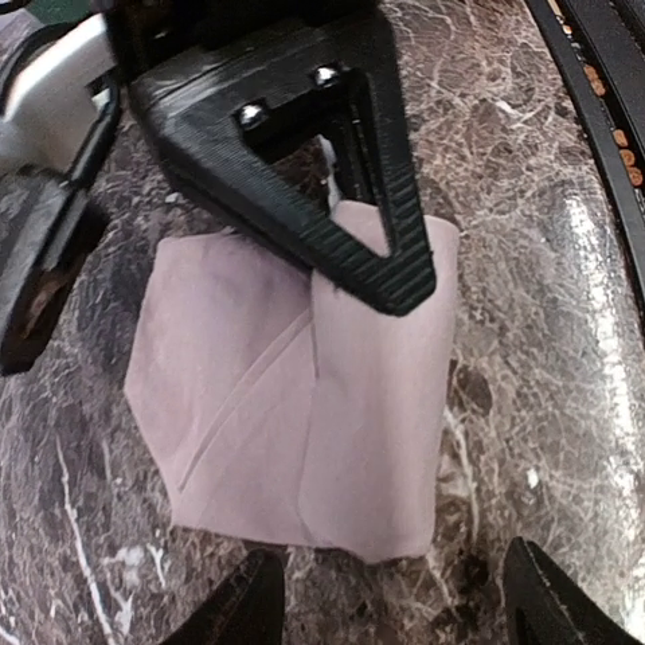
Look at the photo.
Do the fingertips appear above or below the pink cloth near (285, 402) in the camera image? In the camera image, the fingertips are below the pink cloth near (285, 402).
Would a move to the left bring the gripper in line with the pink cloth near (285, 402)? yes
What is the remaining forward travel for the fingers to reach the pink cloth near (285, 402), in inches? It's 2.5 inches.
